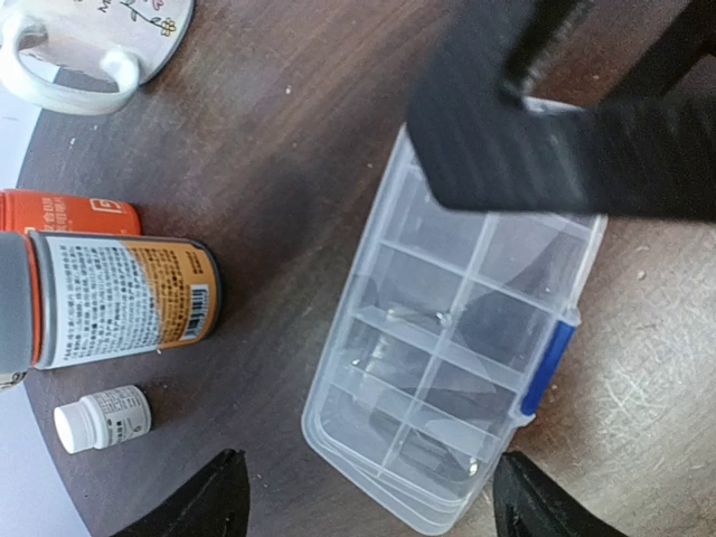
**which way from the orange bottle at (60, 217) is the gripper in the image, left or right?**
right

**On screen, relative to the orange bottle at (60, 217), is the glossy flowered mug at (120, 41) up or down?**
up

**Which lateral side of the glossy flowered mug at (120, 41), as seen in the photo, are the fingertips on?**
right

